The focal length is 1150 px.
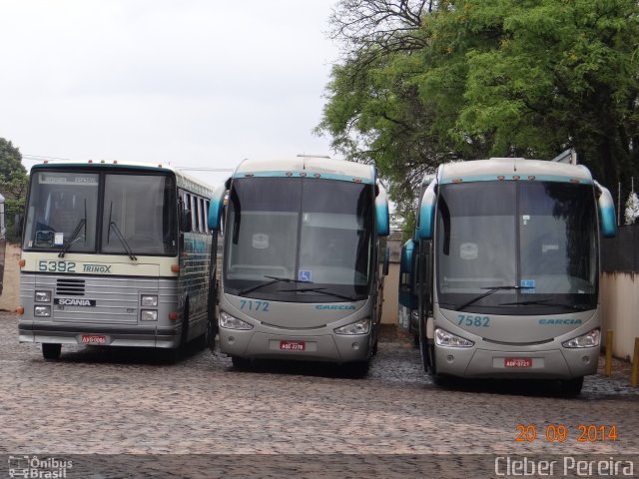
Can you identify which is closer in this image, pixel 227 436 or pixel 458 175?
pixel 227 436

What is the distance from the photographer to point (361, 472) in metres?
8.88

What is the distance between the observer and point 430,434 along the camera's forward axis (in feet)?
36.6

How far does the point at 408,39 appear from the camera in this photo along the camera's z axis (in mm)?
46344

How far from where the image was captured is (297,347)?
17.2 metres

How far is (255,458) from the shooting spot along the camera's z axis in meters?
9.30

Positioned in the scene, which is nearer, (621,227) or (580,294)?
(580,294)

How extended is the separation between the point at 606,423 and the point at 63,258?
29.5 ft

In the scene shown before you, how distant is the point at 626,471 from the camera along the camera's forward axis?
9188mm

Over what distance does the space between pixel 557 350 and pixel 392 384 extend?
2950 mm

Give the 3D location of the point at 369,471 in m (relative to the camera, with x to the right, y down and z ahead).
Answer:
(0.39, 1.80, 8.93)

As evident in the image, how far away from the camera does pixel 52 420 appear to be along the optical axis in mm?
10992

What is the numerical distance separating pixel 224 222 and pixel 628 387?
7159 millimetres

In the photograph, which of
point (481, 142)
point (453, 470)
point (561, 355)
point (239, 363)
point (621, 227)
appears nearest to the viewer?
point (453, 470)

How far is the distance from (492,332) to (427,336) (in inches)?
46.6

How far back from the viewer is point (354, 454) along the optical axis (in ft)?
31.9

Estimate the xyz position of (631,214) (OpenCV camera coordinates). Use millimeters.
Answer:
(8727, -712, 32156)

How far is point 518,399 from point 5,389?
6.77 metres

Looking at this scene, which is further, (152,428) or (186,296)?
(186,296)

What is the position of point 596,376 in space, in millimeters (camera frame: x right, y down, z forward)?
(5098, 2526, 21156)

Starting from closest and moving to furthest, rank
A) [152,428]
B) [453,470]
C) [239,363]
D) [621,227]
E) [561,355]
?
[453,470] → [152,428] → [561,355] → [239,363] → [621,227]

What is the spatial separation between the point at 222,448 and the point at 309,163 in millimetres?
8936

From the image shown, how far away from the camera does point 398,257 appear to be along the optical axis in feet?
128
